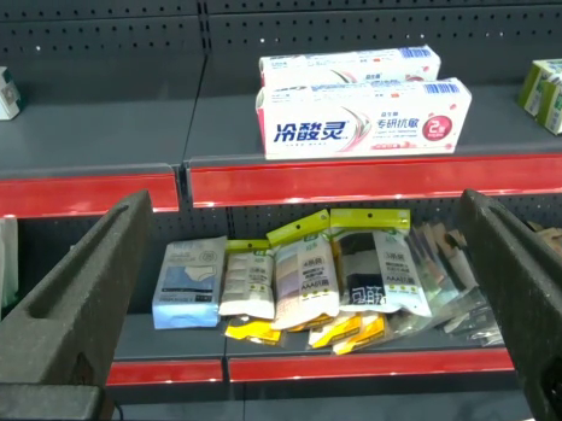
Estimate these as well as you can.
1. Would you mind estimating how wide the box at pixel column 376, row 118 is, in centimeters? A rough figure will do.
6 cm or so.
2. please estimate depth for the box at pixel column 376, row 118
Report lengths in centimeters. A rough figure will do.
Its depth is about 35 cm.
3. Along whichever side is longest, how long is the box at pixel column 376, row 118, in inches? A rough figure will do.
About 7 in, I think.
